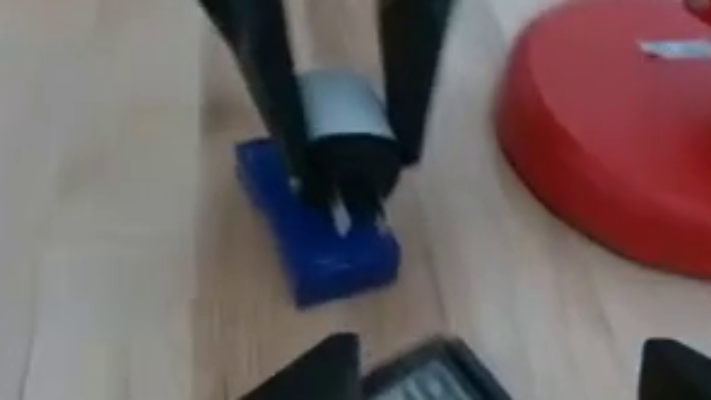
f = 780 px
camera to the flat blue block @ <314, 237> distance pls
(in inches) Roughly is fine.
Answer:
9in
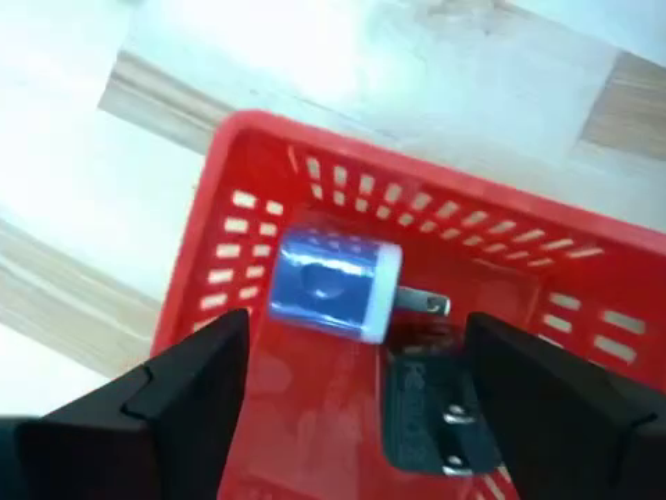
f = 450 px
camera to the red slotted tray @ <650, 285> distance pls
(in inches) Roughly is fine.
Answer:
4in
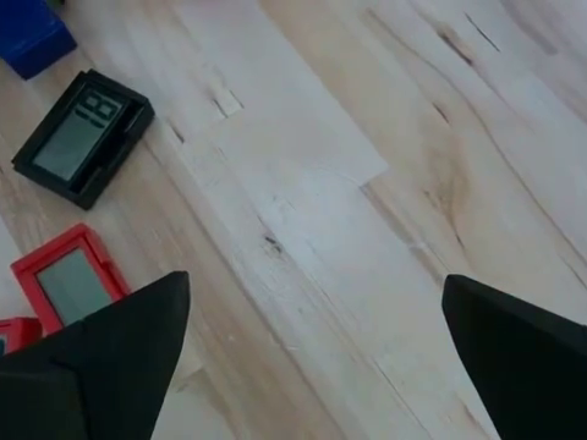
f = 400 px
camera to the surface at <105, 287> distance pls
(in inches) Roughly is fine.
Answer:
7in
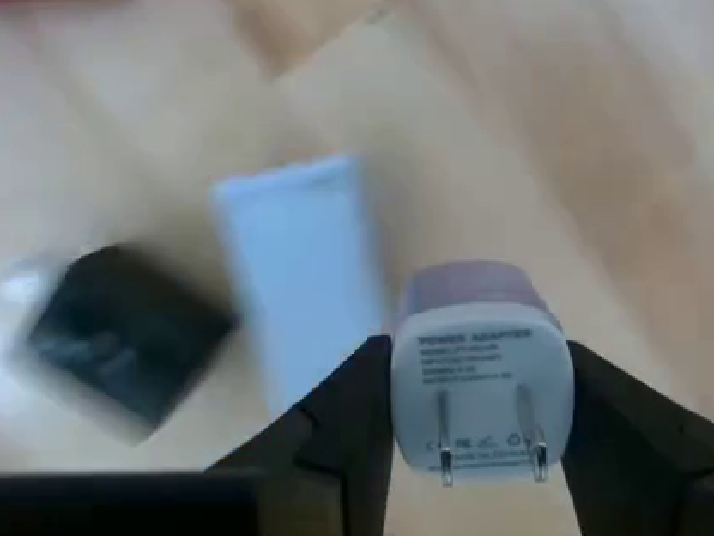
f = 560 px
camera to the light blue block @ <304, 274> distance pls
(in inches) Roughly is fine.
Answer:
6in
